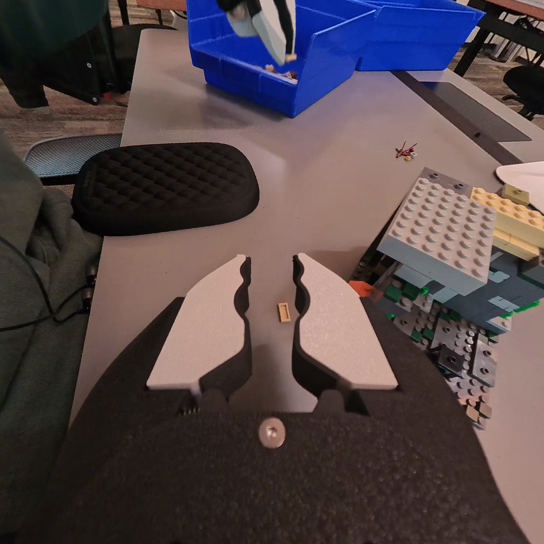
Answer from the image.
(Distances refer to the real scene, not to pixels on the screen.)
Question: How far do you reckon the spot at (x=509, y=320) is from the spot at (x=210, y=63)?
Answer: 50.0 cm

Question: ok so the spot at (x=15, y=342) and the spot at (x=201, y=391), which one is further away from the camera in this shot
Answer: the spot at (x=15, y=342)

Question: Which is more close to camera, the spot at (x=210, y=63) or the spot at (x=299, y=194)?
Answer: the spot at (x=299, y=194)

Question: What's the distance from my viewpoint to the spot at (x=509, y=320)?
Answer: 18.9 cm

Question: which is nearer, the spot at (x=130, y=42) or the spot at (x=300, y=360)
Answer: the spot at (x=300, y=360)

